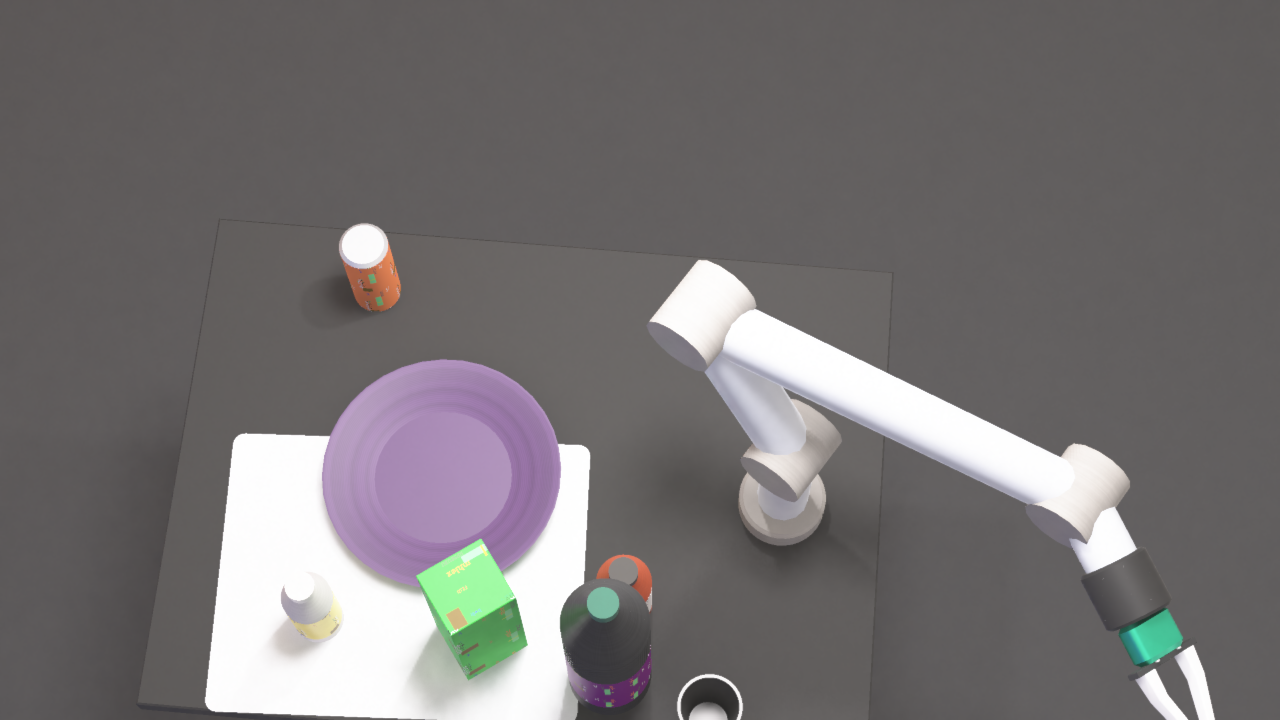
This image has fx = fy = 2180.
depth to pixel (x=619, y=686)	7 ft
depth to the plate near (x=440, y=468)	8 ft
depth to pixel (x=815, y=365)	7 ft
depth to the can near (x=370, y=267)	8 ft
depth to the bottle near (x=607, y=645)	7 ft
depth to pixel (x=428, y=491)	8 ft
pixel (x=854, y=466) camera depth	8 ft
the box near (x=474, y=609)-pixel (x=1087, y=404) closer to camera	the box near (x=474, y=609)
